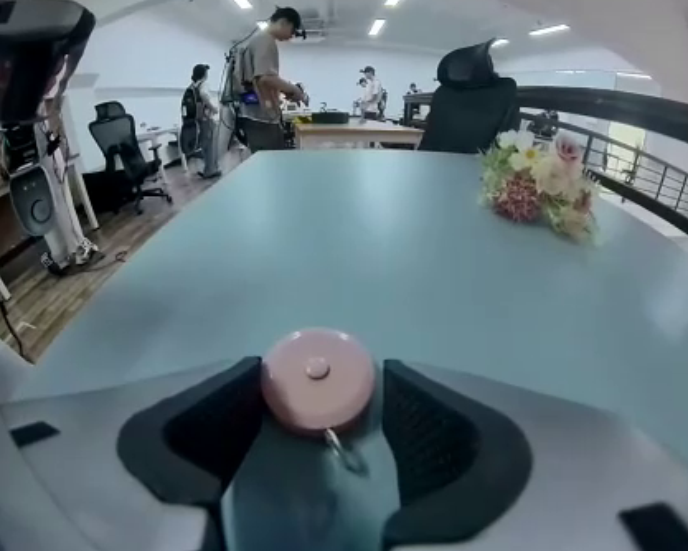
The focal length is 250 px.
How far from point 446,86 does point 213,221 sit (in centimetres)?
111.0

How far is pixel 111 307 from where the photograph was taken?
138mm

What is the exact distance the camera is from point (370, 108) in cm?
424.6

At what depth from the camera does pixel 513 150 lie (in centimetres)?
23.2

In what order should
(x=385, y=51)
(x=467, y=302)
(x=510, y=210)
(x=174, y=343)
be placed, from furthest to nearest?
(x=385, y=51) → (x=510, y=210) → (x=467, y=302) → (x=174, y=343)

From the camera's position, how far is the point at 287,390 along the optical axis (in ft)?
0.320

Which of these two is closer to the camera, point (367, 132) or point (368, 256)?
point (368, 256)

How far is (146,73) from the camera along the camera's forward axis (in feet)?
7.565

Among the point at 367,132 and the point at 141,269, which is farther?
the point at 367,132

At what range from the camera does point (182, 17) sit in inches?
94.06

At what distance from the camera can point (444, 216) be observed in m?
0.273

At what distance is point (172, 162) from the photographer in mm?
3595

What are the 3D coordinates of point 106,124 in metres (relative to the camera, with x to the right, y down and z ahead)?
(-2.174, -1.294, 1.434)

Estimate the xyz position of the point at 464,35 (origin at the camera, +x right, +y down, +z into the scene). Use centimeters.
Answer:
(262.6, -477.7, 346.1)

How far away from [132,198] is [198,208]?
3.066 metres

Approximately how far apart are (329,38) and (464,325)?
6142mm

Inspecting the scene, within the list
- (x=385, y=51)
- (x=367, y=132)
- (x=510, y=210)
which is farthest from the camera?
(x=385, y=51)

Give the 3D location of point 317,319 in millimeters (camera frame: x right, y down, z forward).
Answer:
(-15, 26, 148)

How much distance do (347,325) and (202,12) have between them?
18.888 ft

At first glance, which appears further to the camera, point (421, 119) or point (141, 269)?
point (421, 119)

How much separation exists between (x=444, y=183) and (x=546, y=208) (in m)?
0.185

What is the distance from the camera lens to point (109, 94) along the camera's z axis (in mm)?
1912

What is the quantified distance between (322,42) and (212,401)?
243.88 inches
